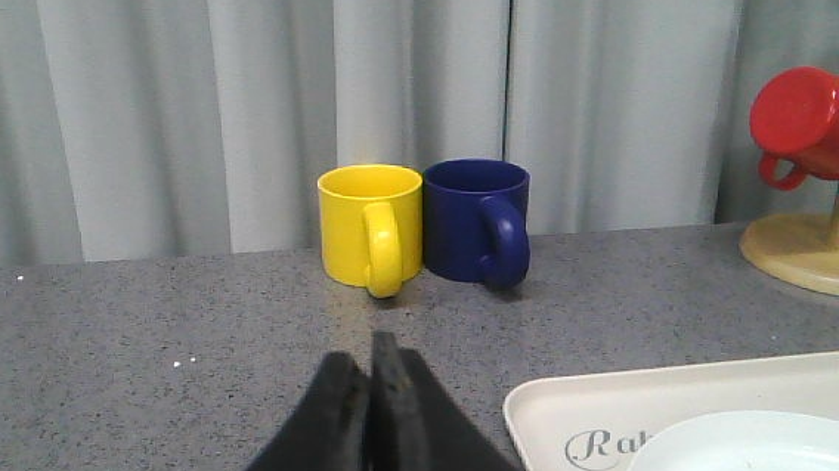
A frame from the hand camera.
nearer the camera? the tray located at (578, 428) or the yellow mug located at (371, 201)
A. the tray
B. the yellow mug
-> A. the tray
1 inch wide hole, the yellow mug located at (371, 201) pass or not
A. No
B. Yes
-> A. No
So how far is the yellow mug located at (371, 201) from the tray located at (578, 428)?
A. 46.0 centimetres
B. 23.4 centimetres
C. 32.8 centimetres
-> B. 23.4 centimetres
